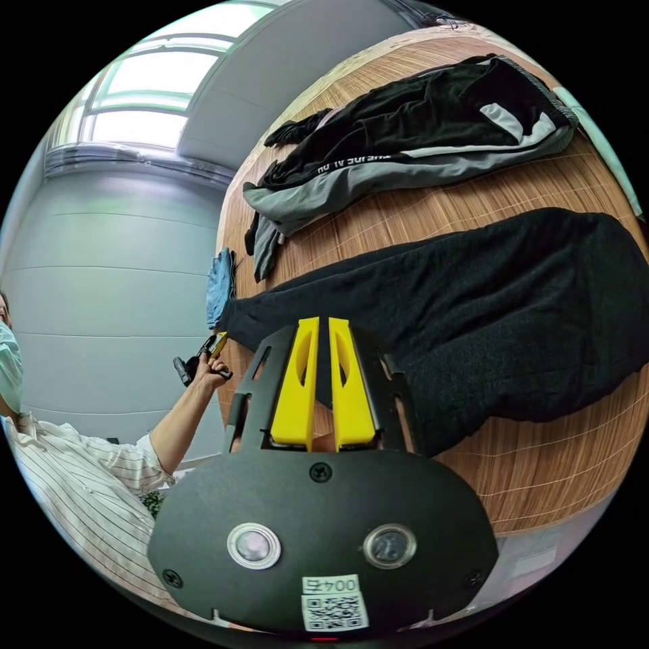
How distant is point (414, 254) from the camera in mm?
223

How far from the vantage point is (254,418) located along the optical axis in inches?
2.51

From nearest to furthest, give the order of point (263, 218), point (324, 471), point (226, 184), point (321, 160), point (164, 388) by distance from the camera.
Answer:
1. point (324, 471)
2. point (321, 160)
3. point (263, 218)
4. point (164, 388)
5. point (226, 184)

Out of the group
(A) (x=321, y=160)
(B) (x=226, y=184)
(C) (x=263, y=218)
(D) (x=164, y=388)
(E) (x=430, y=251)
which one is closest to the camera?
(E) (x=430, y=251)

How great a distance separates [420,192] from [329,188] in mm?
163

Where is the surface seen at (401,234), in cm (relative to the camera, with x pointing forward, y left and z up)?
(25.4, -11.5, 14.4)

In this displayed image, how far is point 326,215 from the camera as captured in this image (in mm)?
359

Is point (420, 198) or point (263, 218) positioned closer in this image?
point (420, 198)

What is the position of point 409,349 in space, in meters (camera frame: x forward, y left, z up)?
(0.226, -0.106, -0.026)

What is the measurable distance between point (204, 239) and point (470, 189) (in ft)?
6.501

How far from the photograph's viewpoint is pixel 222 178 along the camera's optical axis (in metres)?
1.412

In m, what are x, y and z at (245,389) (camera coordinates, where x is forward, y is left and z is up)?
(0.075, 0.035, -0.026)

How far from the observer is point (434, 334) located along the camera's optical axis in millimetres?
202

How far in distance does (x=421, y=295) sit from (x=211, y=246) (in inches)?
75.25

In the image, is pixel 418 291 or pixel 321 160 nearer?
pixel 418 291

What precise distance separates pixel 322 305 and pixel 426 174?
27.4 cm

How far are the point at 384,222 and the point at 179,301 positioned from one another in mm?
1613

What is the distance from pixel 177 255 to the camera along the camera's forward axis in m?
1.266

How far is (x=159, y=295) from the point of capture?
1.137 meters

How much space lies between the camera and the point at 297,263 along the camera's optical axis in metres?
0.423

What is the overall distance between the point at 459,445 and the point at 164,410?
1643mm

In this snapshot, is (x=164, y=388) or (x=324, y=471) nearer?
(x=324, y=471)

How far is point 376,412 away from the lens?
6.7 cm
